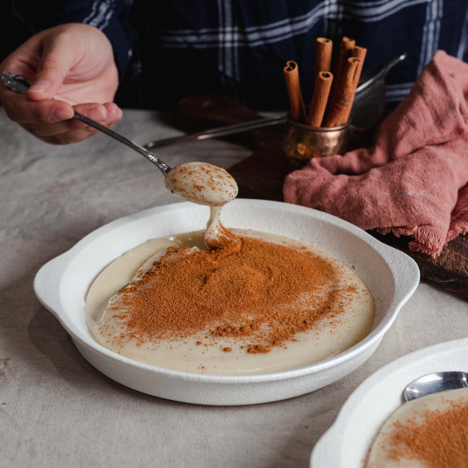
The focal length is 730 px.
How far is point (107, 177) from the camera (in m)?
0.608
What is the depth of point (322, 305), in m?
0.427
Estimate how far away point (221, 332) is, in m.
0.403
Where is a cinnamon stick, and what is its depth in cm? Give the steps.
Position in the image: (343, 95)
Edges: (333, 126), (354, 57)
Apparent span = sqrt((354 - 333)^2 + (126 - 57)^2) = 72 px
Actual span ≈ 5.1 cm
Depth = focal length * actual span / apparent span = 730 * 5.1 / 72 = 51.7 cm
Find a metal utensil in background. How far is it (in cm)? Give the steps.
Position in the image: (358, 113)
Edges: (144, 147), (384, 92)
Apparent span = sqrt((384 - 144)^2 + (147 - 92)^2) = 246 px
Actual span ≈ 20.6 cm
Depth = focal length * actual span / apparent span = 730 * 20.6 / 246 = 61.1 cm
